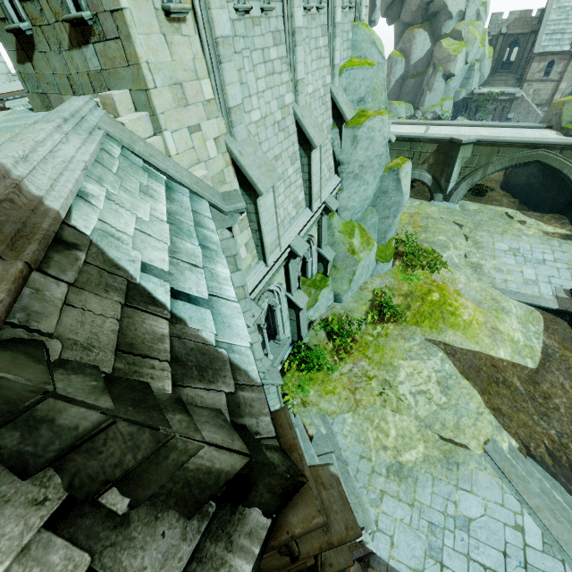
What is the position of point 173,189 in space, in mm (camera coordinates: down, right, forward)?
(-1492, -1742, 4441)

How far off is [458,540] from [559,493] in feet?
13.0

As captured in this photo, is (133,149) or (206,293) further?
(133,149)

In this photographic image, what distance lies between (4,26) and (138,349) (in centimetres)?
727

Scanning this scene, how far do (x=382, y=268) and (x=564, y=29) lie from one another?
47.0 m

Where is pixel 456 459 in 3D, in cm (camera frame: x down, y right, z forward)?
(604, 592, 995)

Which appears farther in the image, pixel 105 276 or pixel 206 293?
pixel 206 293

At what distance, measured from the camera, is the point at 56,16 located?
14.8ft

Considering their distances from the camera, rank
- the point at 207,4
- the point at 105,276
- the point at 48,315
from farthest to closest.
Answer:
the point at 207,4 → the point at 105,276 → the point at 48,315

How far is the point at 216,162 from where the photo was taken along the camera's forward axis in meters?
6.12

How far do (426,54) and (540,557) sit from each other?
54883 millimetres

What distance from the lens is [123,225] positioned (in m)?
2.71

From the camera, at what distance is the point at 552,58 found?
120 feet

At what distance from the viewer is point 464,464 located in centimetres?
982

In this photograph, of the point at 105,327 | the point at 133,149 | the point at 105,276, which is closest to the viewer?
the point at 105,327

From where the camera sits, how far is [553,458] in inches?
402

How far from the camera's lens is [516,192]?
22.7m

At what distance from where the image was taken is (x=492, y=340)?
13172mm

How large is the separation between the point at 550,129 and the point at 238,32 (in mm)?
24640

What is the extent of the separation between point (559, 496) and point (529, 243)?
1495cm

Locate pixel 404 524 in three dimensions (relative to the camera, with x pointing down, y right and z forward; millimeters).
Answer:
(7333, 3646, 8805)

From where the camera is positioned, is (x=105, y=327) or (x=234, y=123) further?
(x=234, y=123)

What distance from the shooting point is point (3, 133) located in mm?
4715
